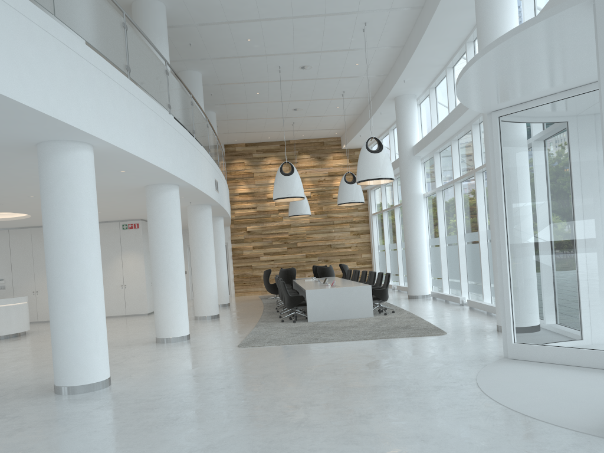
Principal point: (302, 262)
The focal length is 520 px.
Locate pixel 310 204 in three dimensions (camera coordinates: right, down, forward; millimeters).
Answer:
(378, -2578, 23104)

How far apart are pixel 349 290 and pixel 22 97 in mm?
8156

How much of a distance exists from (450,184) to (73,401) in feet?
35.5

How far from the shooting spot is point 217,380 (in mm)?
6604

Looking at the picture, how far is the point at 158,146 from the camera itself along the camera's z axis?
8523mm

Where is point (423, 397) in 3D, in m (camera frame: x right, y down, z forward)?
(1.19, 1.33, 5.16)

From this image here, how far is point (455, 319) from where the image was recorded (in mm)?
10646

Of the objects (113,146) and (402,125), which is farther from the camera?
(402,125)

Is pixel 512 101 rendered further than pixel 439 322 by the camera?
No

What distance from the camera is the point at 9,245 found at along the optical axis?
16716 mm

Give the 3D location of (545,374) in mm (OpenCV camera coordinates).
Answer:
(2651, 1219, 5686)

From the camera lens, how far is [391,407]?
491 centimetres

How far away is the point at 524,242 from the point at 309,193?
56.0ft

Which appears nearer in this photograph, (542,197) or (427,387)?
(427,387)

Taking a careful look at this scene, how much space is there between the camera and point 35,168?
794 centimetres

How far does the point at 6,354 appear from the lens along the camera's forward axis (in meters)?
10.2

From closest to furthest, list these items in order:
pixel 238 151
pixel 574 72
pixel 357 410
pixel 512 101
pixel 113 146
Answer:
pixel 357 410
pixel 574 72
pixel 512 101
pixel 113 146
pixel 238 151

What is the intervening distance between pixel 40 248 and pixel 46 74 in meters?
12.8

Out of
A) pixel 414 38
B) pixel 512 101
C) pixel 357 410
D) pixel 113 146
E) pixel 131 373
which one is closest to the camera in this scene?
pixel 357 410

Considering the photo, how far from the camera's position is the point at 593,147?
5721 mm

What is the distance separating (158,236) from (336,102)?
998cm

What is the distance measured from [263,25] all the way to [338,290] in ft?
20.2

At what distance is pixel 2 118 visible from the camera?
536cm
